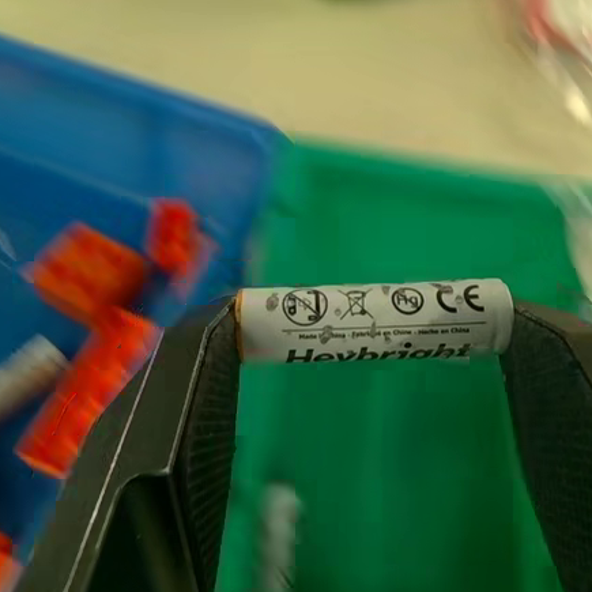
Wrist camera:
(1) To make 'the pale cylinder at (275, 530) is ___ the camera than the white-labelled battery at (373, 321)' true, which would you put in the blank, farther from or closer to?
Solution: Farther from
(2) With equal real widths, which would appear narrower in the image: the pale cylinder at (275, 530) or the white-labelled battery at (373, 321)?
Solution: The pale cylinder
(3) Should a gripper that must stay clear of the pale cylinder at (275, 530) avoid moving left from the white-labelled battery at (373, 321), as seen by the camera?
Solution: Yes
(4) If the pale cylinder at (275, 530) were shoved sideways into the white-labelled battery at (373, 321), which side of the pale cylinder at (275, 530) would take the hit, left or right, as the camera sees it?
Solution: Right
